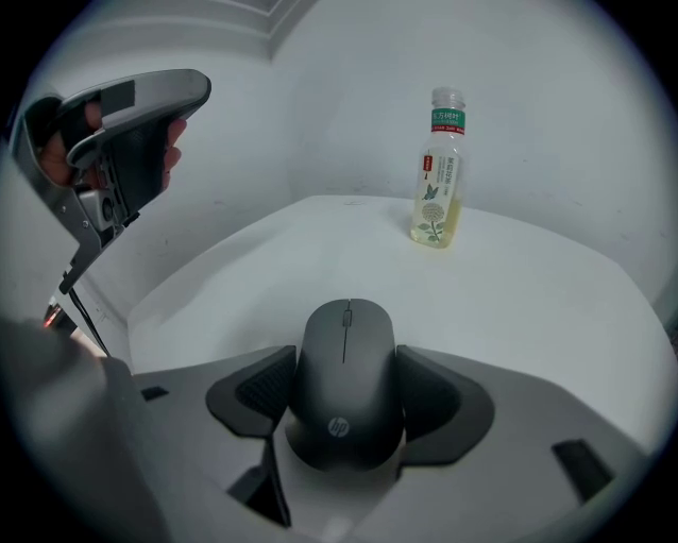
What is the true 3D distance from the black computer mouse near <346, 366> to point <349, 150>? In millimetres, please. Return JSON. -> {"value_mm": 709}
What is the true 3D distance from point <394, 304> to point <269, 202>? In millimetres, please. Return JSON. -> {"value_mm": 756}
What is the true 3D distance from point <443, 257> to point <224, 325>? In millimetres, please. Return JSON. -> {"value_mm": 282}
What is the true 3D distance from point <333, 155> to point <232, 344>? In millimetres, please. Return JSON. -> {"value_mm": 721}
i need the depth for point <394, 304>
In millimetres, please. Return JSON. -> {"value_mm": 150}
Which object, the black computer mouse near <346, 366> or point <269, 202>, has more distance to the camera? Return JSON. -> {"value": "point <269, 202>"}
